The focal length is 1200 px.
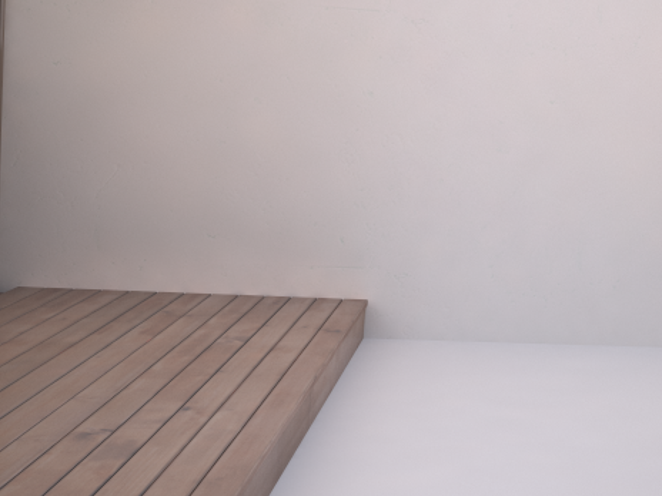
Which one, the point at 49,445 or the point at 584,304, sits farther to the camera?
the point at 584,304

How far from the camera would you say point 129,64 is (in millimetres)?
4435

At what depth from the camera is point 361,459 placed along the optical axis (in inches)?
125

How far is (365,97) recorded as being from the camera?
14.2 ft

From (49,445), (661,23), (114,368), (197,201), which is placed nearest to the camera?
(49,445)

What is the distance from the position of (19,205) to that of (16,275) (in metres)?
0.23

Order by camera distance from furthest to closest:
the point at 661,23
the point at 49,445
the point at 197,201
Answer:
the point at 197,201 → the point at 661,23 → the point at 49,445

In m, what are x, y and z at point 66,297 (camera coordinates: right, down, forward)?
(-0.76, 0.15, 4.43)

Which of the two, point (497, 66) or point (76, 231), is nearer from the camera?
point (497, 66)

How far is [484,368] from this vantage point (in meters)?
4.04

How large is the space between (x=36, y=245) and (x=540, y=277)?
5.24 feet

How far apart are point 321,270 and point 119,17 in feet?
3.37

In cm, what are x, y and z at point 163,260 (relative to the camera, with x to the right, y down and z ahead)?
(-51, 4, 451)

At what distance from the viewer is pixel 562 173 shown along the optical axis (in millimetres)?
4277

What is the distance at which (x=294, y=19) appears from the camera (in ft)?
14.2

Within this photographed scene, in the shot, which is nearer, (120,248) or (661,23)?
(661,23)

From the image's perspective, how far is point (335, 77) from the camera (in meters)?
4.34

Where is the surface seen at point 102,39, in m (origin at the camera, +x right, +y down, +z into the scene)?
(-0.69, -0.67, 4.43)

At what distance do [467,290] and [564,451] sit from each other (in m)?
1.27

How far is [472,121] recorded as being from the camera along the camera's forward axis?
14.1 feet

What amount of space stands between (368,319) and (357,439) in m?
1.15

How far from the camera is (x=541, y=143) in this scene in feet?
14.0

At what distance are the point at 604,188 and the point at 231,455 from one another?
193 cm
